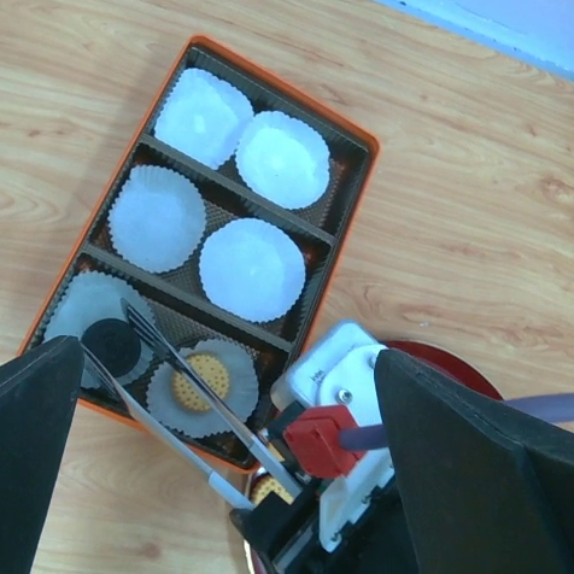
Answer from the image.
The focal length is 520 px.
Q1. To shift the view from the black cookie at (111, 345) toward the golden cookie at (208, 374), should the camera pan left or right? Format: JSON
A1. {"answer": "right"}

Q2. If the photo were rotated a quarter turn counterclockwise, would the black cookie at (111, 345) end up nearer the top or bottom? Format: JSON
A2. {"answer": "bottom"}

